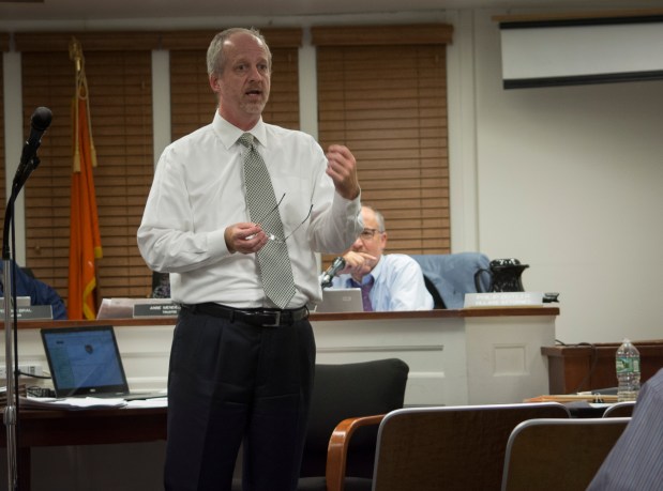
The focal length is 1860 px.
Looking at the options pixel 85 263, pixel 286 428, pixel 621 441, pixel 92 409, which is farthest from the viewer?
pixel 85 263

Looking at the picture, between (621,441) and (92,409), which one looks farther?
(92,409)

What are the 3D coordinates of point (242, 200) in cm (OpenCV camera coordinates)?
(-20, -10, 419)

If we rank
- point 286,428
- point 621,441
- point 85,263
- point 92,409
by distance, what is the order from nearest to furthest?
point 621,441 < point 286,428 < point 92,409 < point 85,263

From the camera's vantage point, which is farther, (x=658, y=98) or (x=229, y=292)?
(x=658, y=98)

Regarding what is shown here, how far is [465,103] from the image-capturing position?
1166 centimetres

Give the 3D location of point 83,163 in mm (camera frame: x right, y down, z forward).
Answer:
(-1480, -491, 11082)

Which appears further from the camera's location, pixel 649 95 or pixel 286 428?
pixel 649 95

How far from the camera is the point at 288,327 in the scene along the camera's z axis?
4013mm

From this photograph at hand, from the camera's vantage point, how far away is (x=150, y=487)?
6.68 m

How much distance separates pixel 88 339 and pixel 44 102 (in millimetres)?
5655

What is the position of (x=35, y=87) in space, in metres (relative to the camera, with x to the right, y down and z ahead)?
(-1.83, -0.98, 11.53)

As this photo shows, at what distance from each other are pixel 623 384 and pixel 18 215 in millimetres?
5947

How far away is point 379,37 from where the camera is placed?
11.5 m

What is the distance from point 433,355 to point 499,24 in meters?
5.00

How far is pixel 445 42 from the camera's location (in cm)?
1157

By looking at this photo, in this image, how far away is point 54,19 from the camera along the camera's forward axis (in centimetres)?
1161

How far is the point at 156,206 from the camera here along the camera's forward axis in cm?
417

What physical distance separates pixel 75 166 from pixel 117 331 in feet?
14.2

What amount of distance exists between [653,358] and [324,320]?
135 centimetres

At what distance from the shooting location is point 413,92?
11.7 metres

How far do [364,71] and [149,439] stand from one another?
21.6 ft

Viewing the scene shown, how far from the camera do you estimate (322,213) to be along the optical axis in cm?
426
